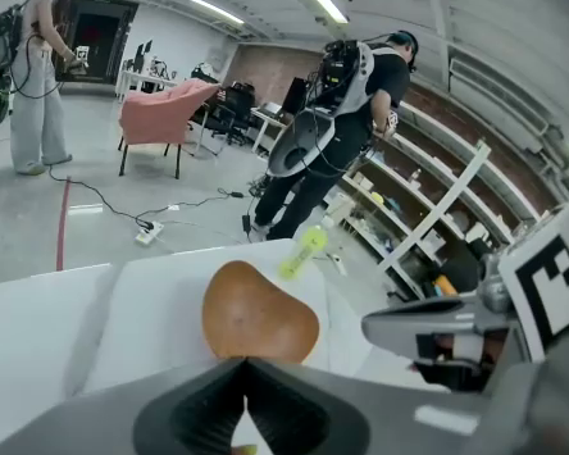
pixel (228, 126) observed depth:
2.419 meters
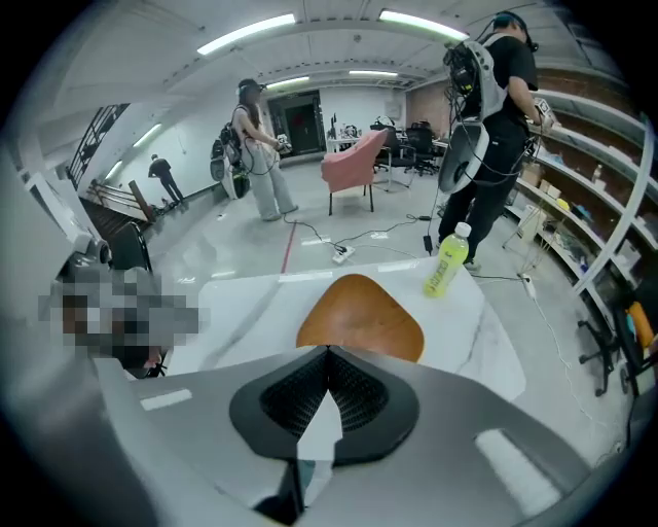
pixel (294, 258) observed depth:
1.252 meters
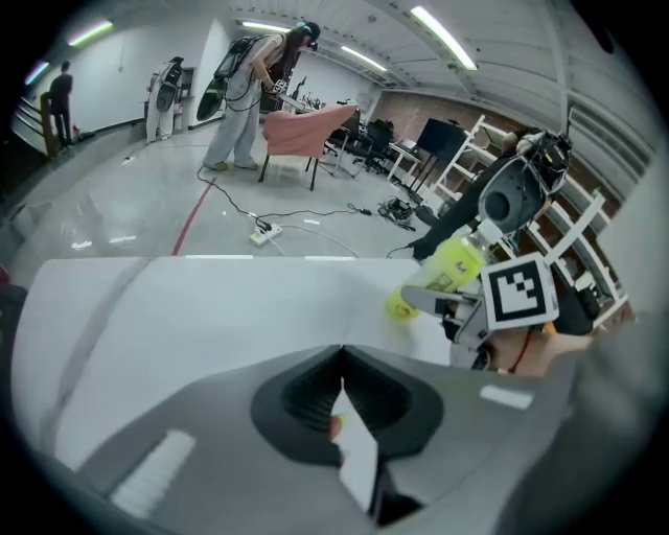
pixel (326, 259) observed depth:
0.310 meters
